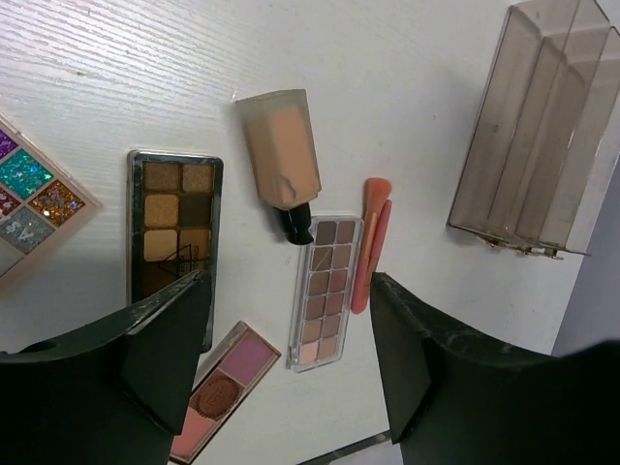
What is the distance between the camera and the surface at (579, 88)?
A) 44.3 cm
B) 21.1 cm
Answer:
A)
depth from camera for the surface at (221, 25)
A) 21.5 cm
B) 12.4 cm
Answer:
A)
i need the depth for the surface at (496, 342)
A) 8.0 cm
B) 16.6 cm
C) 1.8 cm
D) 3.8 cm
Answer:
A)
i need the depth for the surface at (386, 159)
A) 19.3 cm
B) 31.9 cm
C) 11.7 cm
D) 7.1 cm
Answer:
B)
